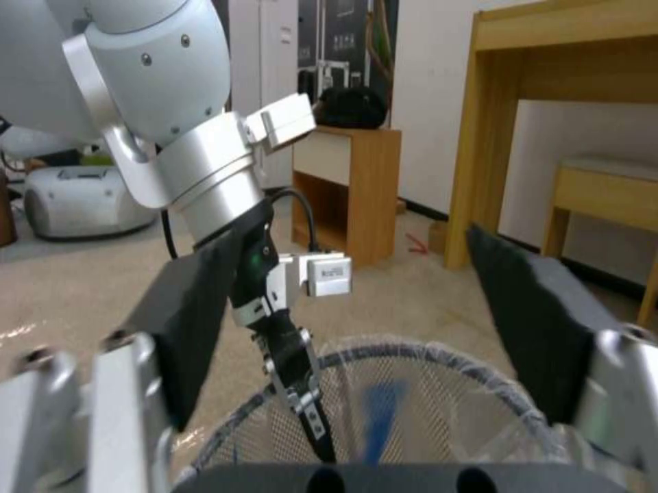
i need the depth for pixel x=567, y=85
(in feet) A rough figure will do. Leave out the unit. Answer: 4
Between pixel x=292, y=41 and pixel x=64, y=251, what's closest to the camera? Answer: pixel x=64, y=251
In terms of depth, which comes first from the camera: pixel x=561, y=144 or pixel x=148, y=116? Answer: pixel x=148, y=116
Is pixel x=239, y=348 more in the foreground than pixel x=438, y=231? Answer: Yes
